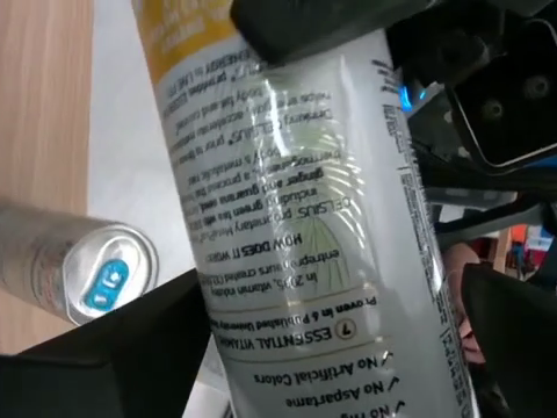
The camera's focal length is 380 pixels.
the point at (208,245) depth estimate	80 mm
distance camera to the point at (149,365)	71 mm
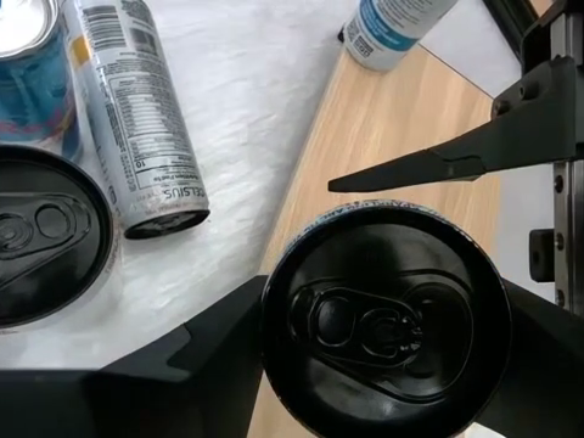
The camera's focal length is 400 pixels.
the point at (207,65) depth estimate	334 mm
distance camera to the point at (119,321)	262 mm
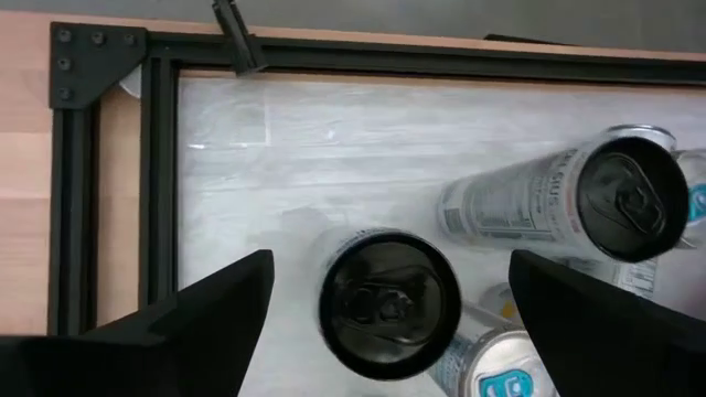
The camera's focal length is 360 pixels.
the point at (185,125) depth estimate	268 mm
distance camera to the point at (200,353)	68 mm
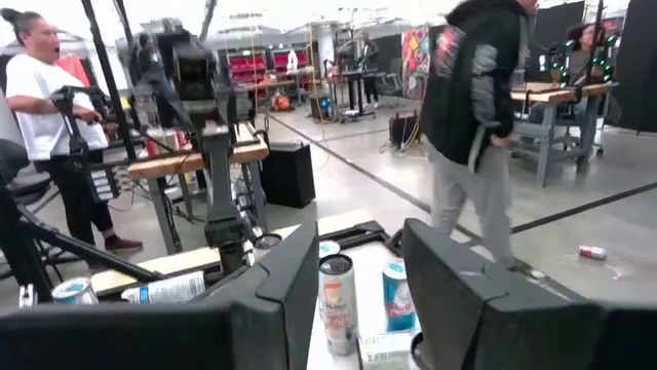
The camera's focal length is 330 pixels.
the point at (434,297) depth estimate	81 mm
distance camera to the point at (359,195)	3172 mm
